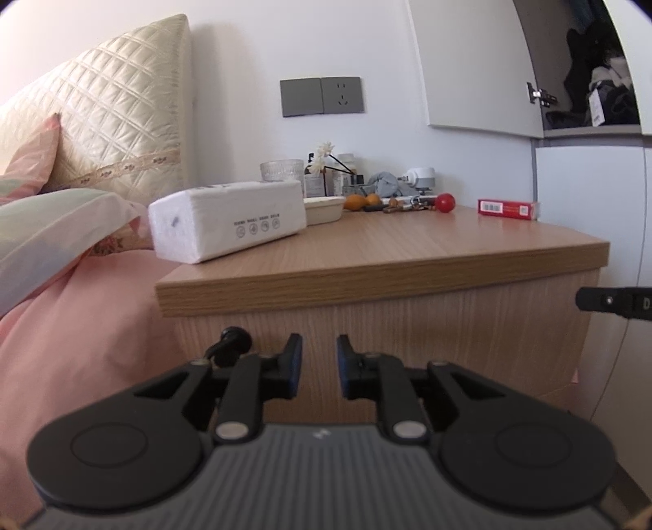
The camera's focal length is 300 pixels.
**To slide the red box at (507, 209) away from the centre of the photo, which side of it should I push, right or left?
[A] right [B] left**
B

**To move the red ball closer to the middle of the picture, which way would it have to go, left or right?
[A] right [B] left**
B

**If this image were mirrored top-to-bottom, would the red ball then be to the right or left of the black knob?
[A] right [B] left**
A

